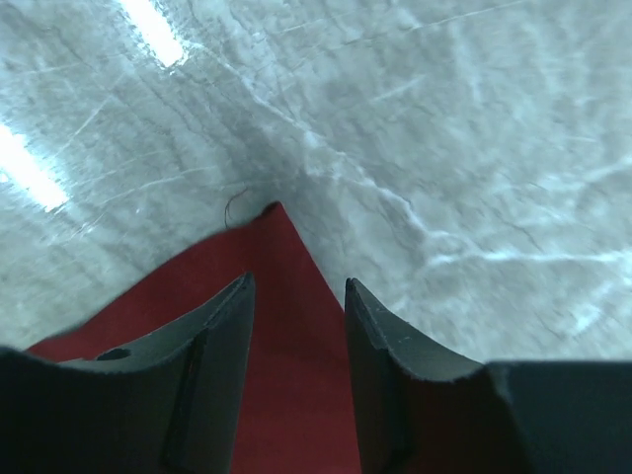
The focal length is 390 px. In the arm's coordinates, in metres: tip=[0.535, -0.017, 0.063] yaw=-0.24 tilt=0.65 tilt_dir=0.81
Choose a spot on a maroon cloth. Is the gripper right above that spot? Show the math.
Maroon cloth: at (297, 427)
Going straight down, the gripper lands at: (274, 252)
Error right in the picture ≈ 0.011 m
Error up in the picture ≈ -0.112 m
Picture right, in the arm's axes = (cos(yaw), sin(yaw)) = (cos(-0.24), sin(-0.24)) = (0.971, -0.238)
Picture up, in the arm's axes = (-sin(yaw), cos(yaw)) = (0.238, 0.971)
Move = error right * picture right + error up * picture up = 0.011 * (0.971, -0.238) + (-0.112) * (0.238, 0.971) = (-0.016, -0.111) m
Target = tip + move = (0.535, -0.017) + (-0.016, -0.111) = (0.519, -0.128) m
Distance to move = sqrt((-0.016)^2 + (-0.111)^2) = 0.112 m
Lined up (within 0.02 m)? 0.112 >= 0.02, so no
